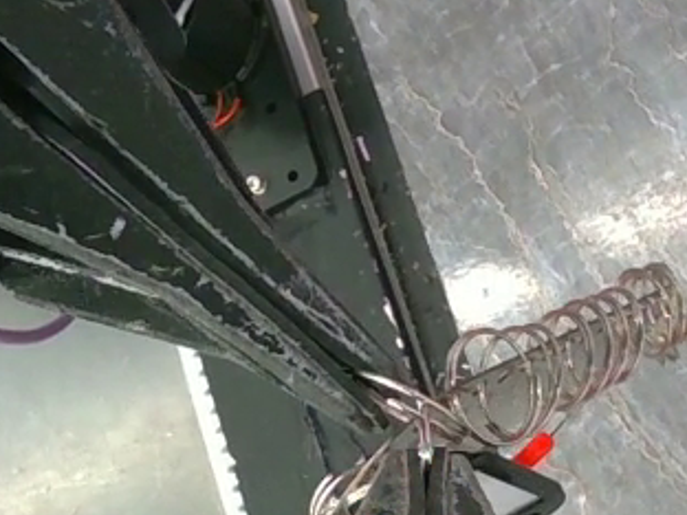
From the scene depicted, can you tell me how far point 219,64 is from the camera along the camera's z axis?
0.511m

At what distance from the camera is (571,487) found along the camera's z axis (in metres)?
0.424

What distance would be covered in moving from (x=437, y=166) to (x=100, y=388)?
236 millimetres

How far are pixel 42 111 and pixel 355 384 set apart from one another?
60 millimetres

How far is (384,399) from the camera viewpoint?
6.13 inches

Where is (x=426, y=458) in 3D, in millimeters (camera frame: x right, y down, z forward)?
(13, 30, 140)

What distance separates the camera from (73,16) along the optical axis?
13.1cm

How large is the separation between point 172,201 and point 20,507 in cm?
49.4

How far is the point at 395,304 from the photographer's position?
0.482 metres

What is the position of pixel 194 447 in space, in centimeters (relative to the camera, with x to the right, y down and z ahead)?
(-8.0, 10.5, 52.2)

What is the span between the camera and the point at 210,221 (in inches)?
5.57

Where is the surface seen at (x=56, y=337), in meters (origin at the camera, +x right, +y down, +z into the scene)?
(-0.168, 0.049, 0.579)

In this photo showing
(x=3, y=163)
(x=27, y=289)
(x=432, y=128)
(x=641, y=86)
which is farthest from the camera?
(x=432, y=128)

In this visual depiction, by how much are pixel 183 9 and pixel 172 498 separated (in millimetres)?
256

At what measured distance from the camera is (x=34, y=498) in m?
0.572

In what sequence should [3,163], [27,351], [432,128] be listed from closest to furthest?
[3,163] → [432,128] → [27,351]

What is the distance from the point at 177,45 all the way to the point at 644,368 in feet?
0.957

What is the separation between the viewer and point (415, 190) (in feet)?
1.585

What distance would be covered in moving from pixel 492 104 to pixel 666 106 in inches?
3.32

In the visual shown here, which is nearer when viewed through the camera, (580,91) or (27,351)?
(580,91)

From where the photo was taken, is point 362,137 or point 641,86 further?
point 362,137

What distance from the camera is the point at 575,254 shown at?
44.0cm
